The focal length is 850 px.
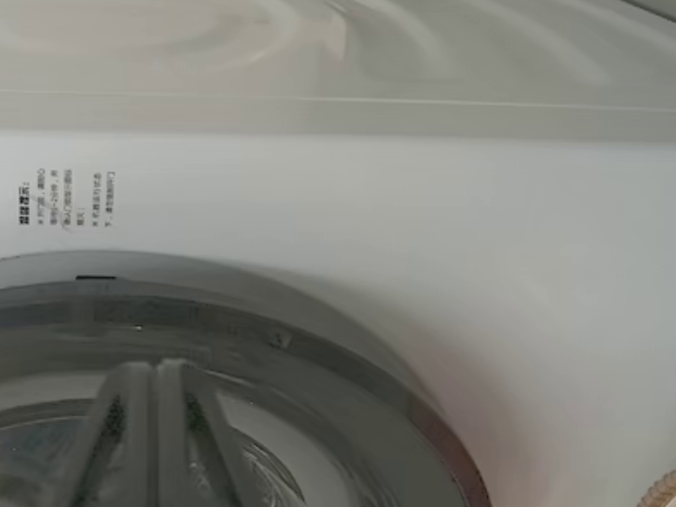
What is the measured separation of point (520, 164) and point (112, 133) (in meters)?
0.185

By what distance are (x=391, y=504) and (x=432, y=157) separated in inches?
7.17

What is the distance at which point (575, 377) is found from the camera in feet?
1.584

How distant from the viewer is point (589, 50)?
544 mm

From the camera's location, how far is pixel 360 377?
0.395 meters

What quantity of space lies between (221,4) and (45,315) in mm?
297

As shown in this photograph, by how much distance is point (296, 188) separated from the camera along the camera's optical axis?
0.389 metres

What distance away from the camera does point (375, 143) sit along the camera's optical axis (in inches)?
15.25

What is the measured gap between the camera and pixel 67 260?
0.370 meters

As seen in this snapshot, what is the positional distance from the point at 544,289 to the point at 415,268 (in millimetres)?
68

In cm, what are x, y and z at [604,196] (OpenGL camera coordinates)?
(12.1, 2.6, -42.8)

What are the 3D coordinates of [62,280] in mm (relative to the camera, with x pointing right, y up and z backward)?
(-120, -13, -358)

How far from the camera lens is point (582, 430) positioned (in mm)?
504

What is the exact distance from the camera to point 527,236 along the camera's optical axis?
0.430 m

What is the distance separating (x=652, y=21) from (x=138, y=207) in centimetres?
41.6

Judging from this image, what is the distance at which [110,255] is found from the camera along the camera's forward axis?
37.7 cm

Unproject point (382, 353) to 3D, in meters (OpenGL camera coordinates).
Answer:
(0.020, -0.047, -0.411)

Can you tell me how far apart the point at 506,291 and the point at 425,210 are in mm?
66
